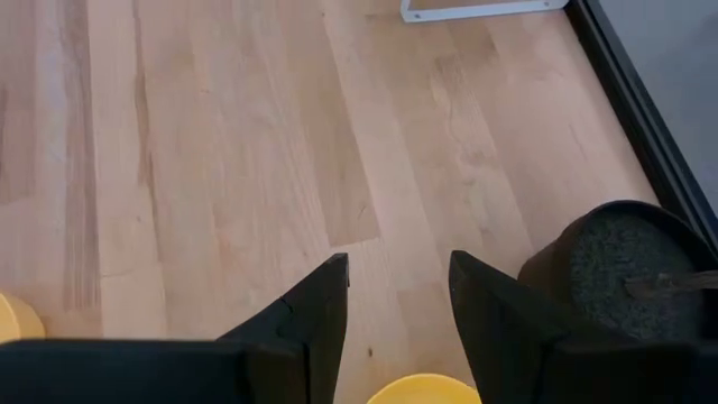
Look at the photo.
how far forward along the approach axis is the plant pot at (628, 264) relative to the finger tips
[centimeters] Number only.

13.1

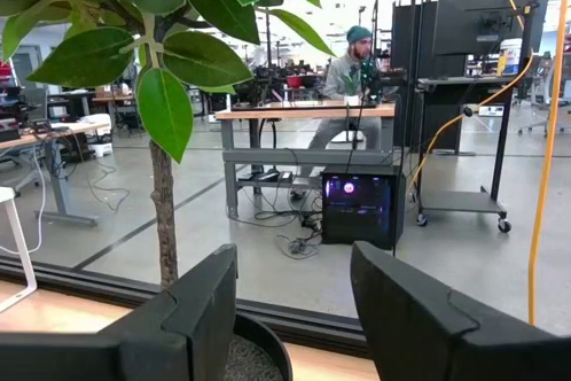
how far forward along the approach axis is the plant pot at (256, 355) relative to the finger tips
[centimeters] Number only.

9.1

